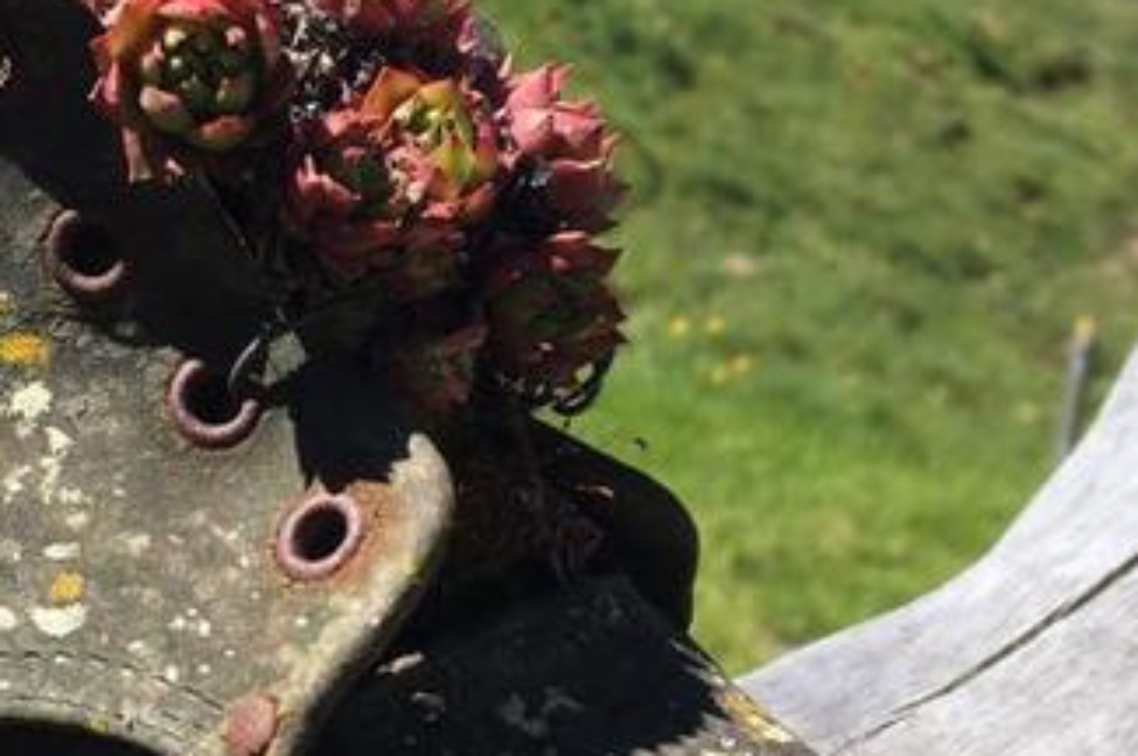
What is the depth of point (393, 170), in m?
0.342
